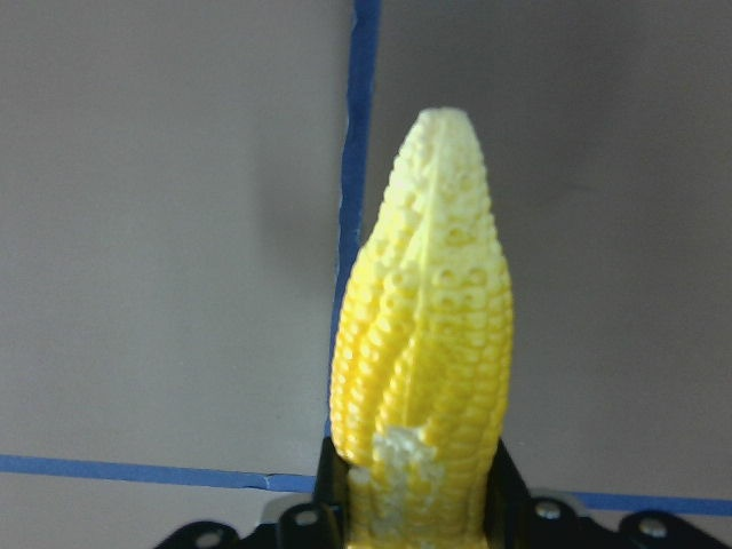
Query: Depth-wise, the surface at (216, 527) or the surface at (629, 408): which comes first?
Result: surface at (216, 527)
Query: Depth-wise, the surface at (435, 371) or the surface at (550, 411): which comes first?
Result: surface at (435, 371)
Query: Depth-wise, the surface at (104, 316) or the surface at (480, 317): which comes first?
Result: surface at (480, 317)
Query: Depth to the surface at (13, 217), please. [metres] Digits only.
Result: 0.229
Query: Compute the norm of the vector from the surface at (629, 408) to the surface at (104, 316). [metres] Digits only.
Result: 0.248
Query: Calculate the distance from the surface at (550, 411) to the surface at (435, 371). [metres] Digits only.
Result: 0.157
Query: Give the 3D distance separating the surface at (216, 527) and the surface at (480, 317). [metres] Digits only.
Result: 0.070
